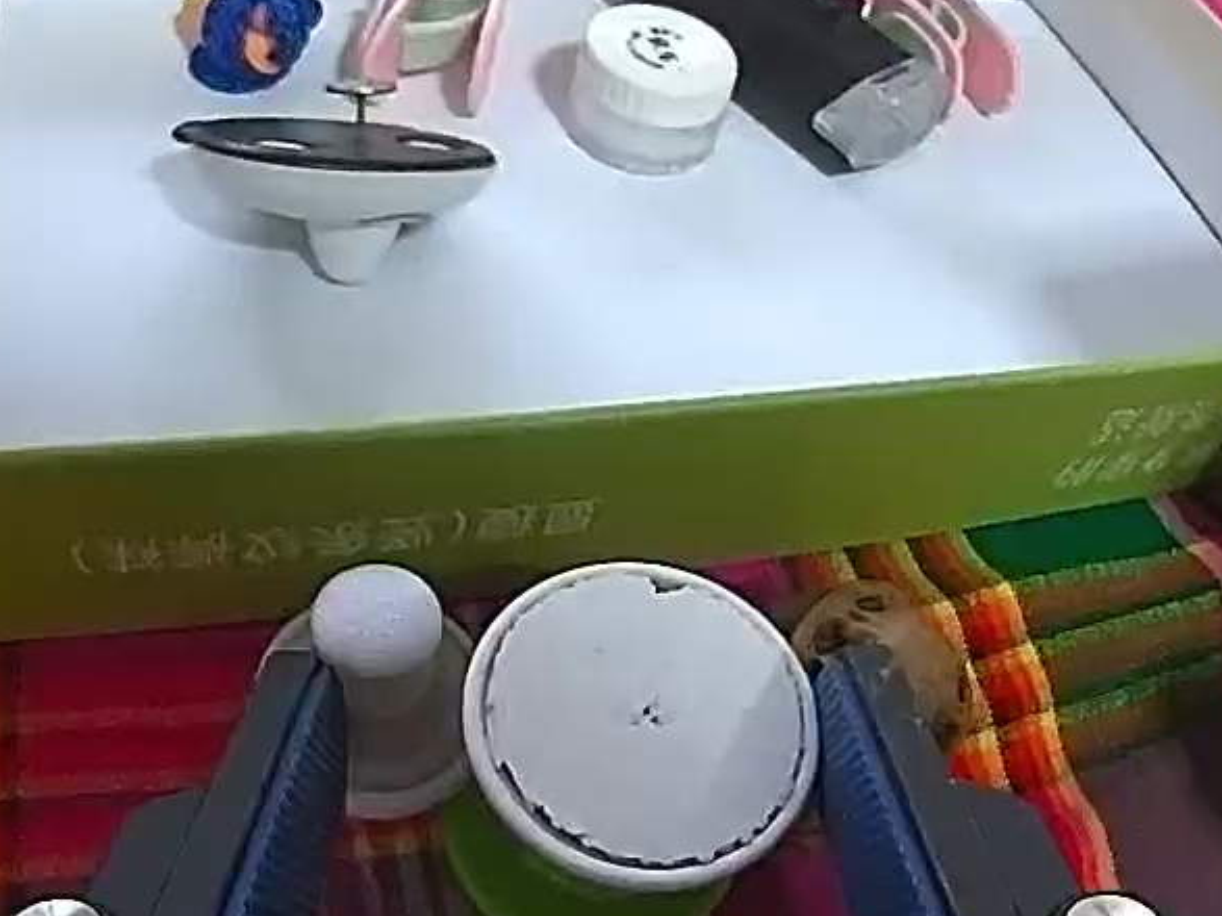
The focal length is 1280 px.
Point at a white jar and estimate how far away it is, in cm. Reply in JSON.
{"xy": [652, 88], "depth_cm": 20.7}
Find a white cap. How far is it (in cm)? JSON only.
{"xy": [642, 723], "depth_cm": 11.6}
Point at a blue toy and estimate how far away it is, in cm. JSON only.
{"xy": [250, 30], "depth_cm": 20.4}
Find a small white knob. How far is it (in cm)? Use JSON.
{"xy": [382, 671], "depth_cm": 11.6}
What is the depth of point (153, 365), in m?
0.171
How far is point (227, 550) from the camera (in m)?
0.134
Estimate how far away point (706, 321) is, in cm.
19.8
